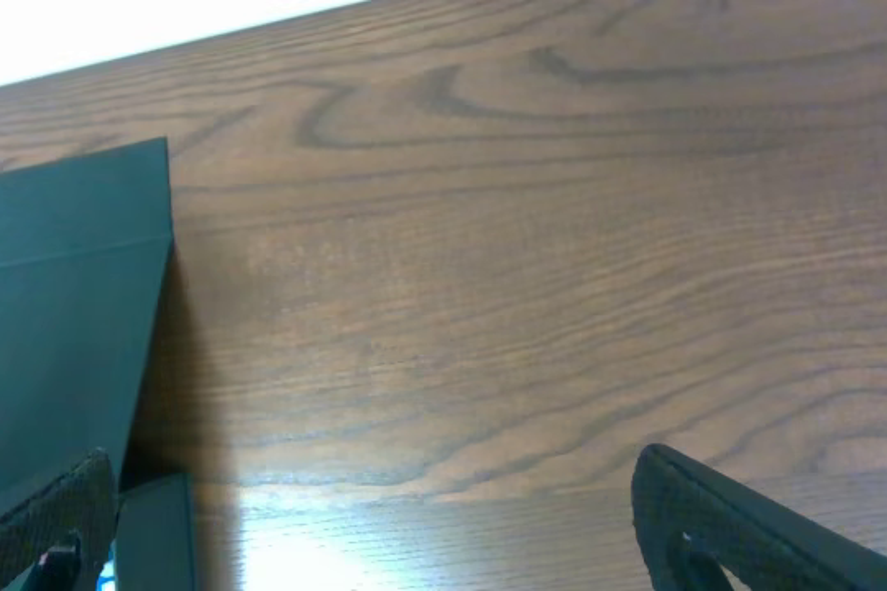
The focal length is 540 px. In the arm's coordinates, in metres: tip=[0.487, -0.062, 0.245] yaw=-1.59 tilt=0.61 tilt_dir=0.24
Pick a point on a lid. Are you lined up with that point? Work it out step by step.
Lid: pixel (27, 329)
Spot straight below the gripper: (437, 409)
Offset right in the picture ≈ -0.279 m
Offset up in the picture ≈ 0.052 m
Picture right, in the arm's axes = (cos(yaw), sin(yaw)) = (cos(-1.59), sin(-1.59)) = (-0.019, -1.000)
Picture up, in the arm's axes = (-sin(yaw), cos(yaw)) = (1.000, -0.019)
Move = offset right · picture right + offset up · picture up = -0.279 · (-0.019, -1.000) + 0.052 · (1.000, -0.019) = (0.057, 0.278) m
Goal = tip + move = (0.487, -0.062) + (0.057, 0.278) = (0.544, 0.216) m
Length of the move = √(0.057² + 0.278²) = 0.284 m
Lined up (within 0.02 m)? 0.284 ≥ 0.02, so no
